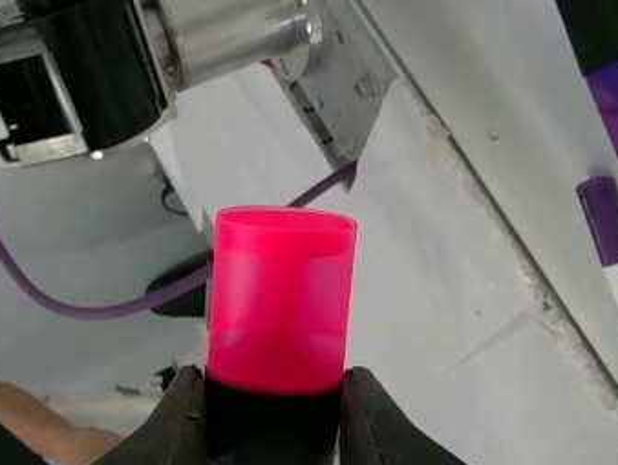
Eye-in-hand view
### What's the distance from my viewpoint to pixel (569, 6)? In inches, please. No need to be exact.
9 in

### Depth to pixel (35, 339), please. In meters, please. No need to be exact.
1.56 m

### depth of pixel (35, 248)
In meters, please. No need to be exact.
1.39 m

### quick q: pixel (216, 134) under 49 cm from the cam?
No

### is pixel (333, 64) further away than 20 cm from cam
Yes

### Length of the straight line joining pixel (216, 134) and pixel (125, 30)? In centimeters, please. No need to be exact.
33 cm

